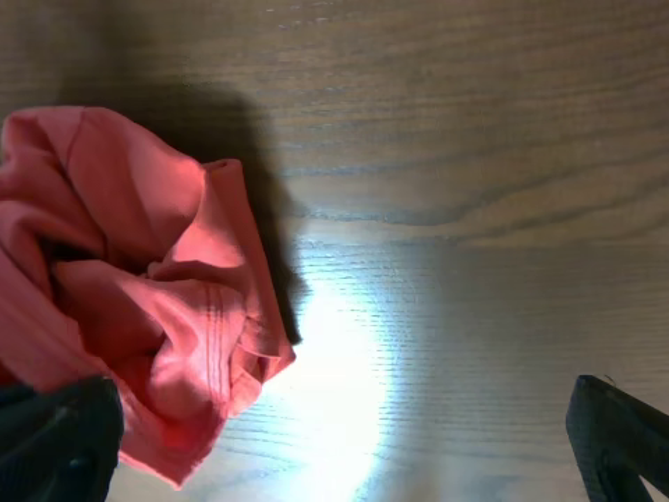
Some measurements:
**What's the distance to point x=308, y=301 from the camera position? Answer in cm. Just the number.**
31.0

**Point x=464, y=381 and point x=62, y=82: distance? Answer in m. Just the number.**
0.329

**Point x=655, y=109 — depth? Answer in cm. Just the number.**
24.2

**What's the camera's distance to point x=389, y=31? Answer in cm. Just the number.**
24.9

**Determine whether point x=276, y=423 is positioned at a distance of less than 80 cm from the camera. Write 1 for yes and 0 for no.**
1

